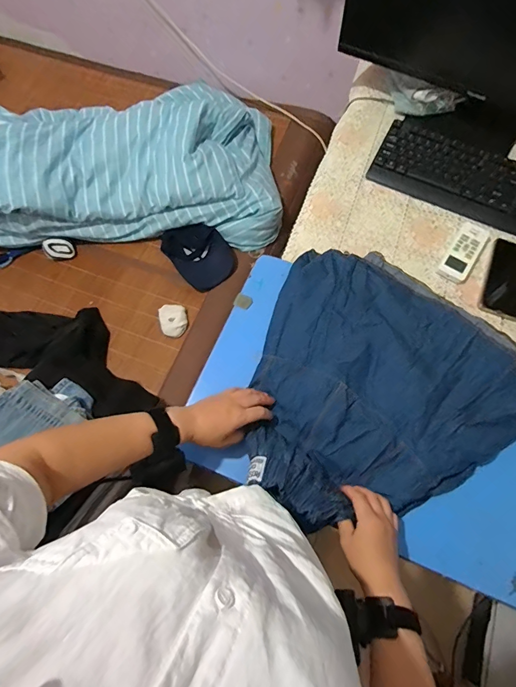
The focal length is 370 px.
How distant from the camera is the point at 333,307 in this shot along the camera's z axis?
0.633 metres

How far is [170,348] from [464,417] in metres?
0.742

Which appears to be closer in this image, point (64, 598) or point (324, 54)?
point (64, 598)

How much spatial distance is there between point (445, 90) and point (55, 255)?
111.3 cm

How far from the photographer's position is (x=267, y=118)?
125.9 cm

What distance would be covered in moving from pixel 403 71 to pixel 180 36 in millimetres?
886

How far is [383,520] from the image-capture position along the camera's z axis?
48.6 cm

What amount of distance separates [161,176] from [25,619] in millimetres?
1078

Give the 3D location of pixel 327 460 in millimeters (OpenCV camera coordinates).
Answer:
(102, 173, 549)

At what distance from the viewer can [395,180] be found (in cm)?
79.5

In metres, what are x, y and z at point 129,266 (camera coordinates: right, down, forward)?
(-0.394, -0.236, 1.139)

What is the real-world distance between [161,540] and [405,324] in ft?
1.765

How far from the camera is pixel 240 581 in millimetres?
234

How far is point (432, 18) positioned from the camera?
2.416 ft

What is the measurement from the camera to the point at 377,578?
16.87 inches

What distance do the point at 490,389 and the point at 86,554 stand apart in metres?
0.604

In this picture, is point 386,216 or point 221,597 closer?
point 221,597

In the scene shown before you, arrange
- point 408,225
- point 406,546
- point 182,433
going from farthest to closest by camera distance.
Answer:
point 408,225 > point 406,546 > point 182,433

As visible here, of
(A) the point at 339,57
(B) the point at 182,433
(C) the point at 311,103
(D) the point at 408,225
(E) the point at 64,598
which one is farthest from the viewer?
(C) the point at 311,103

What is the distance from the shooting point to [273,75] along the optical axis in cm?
128.0

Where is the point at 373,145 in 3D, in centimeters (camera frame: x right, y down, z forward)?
(25.7, -44.3, 83.2)

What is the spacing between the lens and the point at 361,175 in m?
0.808

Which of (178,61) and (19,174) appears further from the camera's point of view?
(178,61)
